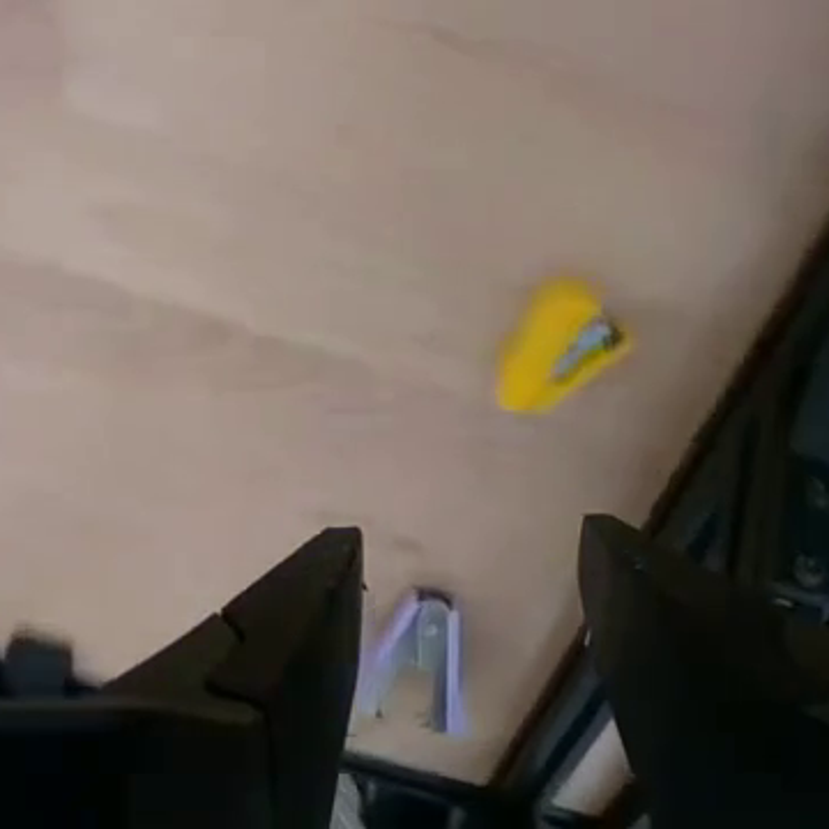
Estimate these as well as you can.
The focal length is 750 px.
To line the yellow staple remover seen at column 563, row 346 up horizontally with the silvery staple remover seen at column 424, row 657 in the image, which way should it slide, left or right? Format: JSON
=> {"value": "left"}
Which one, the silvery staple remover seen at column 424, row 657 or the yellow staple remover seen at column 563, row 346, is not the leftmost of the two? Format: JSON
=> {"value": "the yellow staple remover"}
